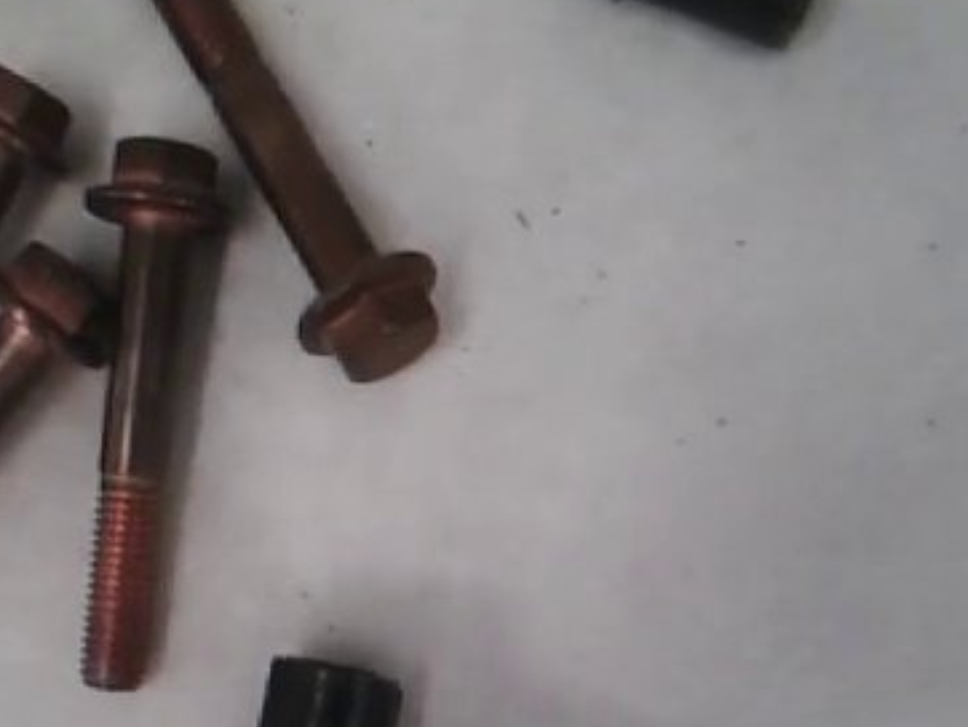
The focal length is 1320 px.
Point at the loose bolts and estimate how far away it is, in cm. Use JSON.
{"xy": [135, 420], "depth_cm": 16.8}
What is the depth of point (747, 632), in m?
0.16
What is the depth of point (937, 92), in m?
0.16
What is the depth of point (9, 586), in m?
0.18
